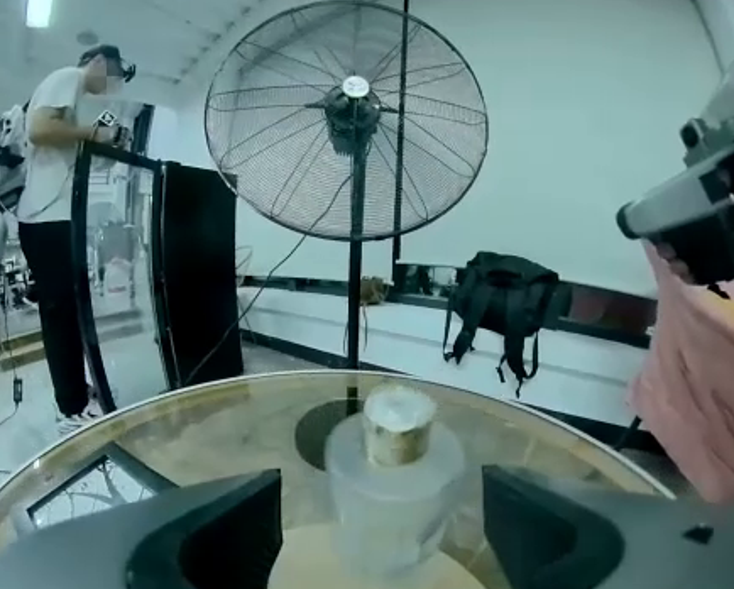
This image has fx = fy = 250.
what is distance between point (543, 242) and the standing fan @ (347, 117)
Round it.
Answer:
1.03 m
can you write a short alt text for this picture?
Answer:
a gripper reaches toward a pale bottle on a round table, with a big fan and a person in a cap behind it.
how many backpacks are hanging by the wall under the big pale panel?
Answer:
just one
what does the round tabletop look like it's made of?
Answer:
glass, by the look of it
What is the distance between the camera and point (548, 379)? Round it.
Answer:
0.95 m
Relative to the camera, is point (369, 335) nearer than the standing fan @ (347, 117)?
Answer:
nope
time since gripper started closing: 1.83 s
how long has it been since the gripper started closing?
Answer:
it's been 1.83 seconds since the gripper started closing.
Find the distance between point (491, 349) and the camera. Round it.
Answer:
1.04 m
